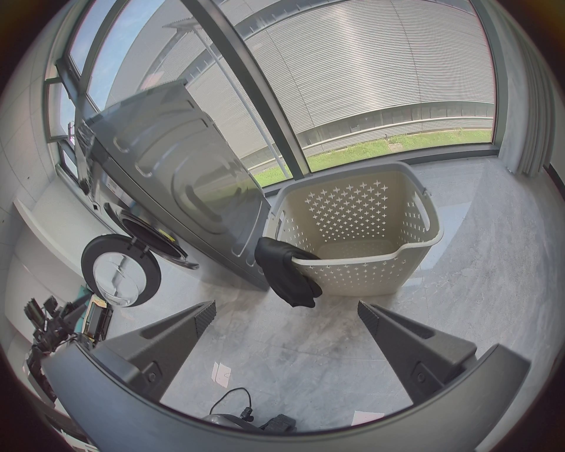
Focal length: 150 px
<question>Estimate the distance between the camera and the garment at (286, 272). I need it in centimetres. Leave out the unit.</question>
<answer>31.9</answer>
<question>The spot at (420, 236) and the spot at (264, 341): which is further from the camera?</question>
<answer>spot at (264, 341)</answer>
<question>Work out how far the spot at (200, 153) is from the camera's viewpoint. I need it in centimetres. Leave out the unit.</question>
<answer>42.0</answer>
